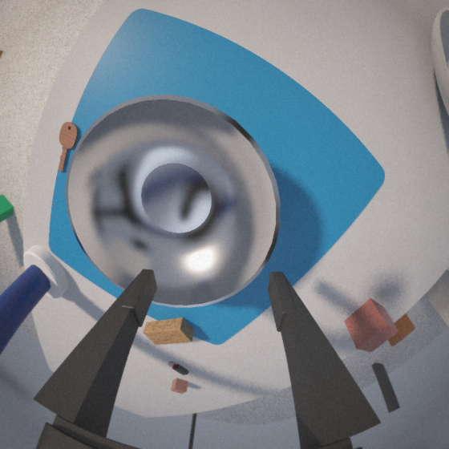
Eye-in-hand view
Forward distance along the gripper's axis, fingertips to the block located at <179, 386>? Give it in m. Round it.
Still 0.06 m.

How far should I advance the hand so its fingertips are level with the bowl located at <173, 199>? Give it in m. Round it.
0.06 m forward.

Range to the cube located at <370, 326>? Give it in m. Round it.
Estimated at 0.20 m.

